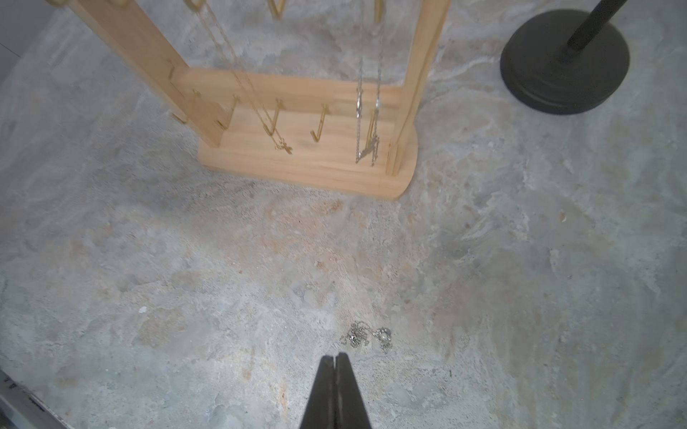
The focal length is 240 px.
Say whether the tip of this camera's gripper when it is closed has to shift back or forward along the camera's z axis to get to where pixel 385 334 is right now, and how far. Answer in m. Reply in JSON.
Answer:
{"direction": "forward", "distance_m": 0.140}

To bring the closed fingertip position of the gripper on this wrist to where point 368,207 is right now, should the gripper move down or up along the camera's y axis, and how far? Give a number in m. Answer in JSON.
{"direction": "up", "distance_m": 0.070}

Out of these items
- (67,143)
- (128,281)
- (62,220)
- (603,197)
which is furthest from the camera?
(67,143)

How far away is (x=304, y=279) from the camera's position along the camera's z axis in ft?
0.842

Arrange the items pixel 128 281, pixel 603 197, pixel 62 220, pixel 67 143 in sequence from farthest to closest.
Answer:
pixel 67 143, pixel 62 220, pixel 128 281, pixel 603 197

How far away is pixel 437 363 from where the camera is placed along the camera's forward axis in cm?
22.4

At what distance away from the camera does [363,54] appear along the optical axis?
308 millimetres

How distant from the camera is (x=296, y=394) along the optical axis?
23.3cm

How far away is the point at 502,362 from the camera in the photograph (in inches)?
8.57

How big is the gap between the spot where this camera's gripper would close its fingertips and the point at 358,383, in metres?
0.162

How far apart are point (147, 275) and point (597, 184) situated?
0.490 m

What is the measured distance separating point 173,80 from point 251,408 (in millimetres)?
295

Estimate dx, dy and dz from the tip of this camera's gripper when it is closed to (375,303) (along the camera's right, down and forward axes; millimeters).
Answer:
(42, 21, 147)

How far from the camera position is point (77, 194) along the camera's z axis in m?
0.319

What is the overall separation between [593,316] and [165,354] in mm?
421

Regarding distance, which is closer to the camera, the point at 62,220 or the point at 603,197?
the point at 603,197

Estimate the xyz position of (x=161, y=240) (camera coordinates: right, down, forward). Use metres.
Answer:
(-0.205, 0.014, 0.288)

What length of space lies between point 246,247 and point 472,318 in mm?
243

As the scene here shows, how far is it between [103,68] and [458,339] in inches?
22.90

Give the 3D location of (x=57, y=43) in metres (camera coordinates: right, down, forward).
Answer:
(-0.441, -0.277, 0.387)

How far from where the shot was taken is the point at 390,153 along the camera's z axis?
0.738 feet

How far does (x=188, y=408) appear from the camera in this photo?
0.798 ft

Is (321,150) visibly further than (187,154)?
No

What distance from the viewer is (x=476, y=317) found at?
228 millimetres

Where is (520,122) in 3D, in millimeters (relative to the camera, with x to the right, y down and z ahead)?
(206, -107, 263)

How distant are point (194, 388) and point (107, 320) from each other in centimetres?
13.2

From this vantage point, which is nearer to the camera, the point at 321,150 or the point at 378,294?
the point at 378,294
